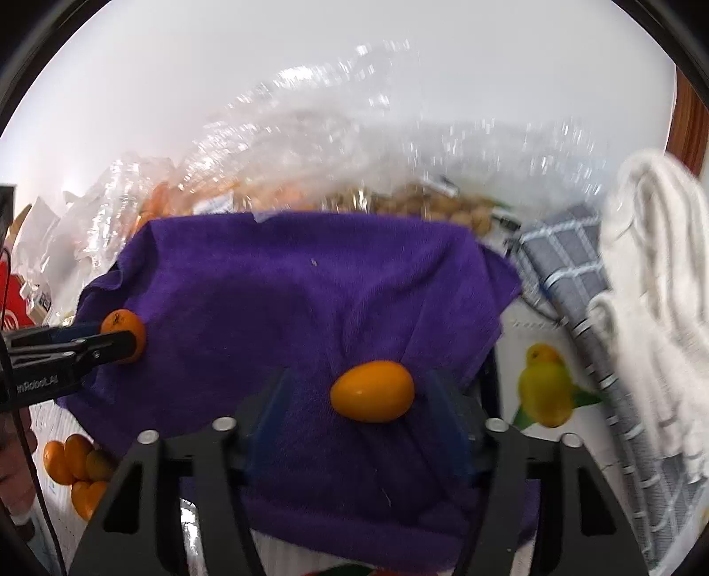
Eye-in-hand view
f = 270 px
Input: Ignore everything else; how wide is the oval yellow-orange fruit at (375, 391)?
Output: approx. 4.1 cm
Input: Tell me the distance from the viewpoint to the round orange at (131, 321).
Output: approx. 15.3 cm
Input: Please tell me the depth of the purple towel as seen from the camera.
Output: approx. 19.6 cm
